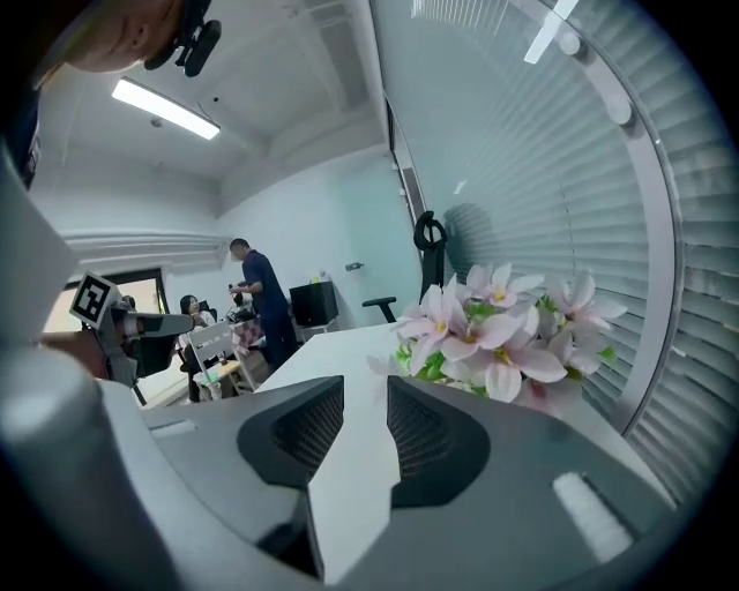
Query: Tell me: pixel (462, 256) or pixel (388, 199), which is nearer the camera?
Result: pixel (462, 256)
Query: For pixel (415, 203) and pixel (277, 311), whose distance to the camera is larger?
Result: pixel (415, 203)
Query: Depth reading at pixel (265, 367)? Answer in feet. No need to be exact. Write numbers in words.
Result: seven feet
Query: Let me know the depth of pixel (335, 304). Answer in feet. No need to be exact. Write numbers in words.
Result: seven feet
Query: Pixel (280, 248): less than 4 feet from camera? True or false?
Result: false
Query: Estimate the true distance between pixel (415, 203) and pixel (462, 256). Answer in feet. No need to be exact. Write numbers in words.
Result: five feet
